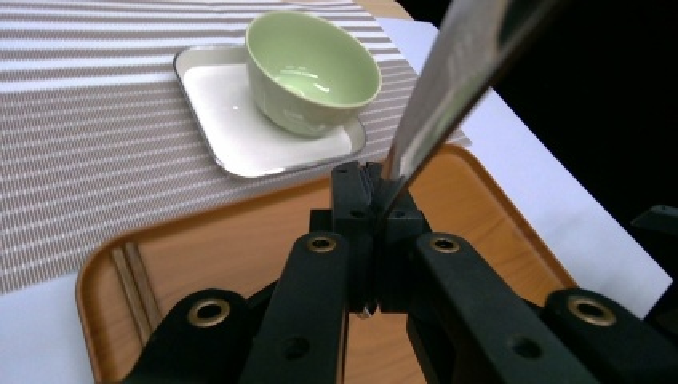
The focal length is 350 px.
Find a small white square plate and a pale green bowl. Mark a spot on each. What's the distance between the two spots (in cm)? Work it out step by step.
Small white square plate: pixel (258, 151), depth ≈ 29.9 cm
Pale green bowl: pixel (314, 74), depth ≈ 35.4 cm
Offset across the image ≈ 9.6 cm
Depth offset = 35.4 − 29.9 = 5.5 cm
Distance = √(offset across the image² + depth offset²) = √(9.6² + 5.5²) = 11.1 cm
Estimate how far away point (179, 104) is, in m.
0.300
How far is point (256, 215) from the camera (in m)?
0.262
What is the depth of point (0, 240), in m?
0.198
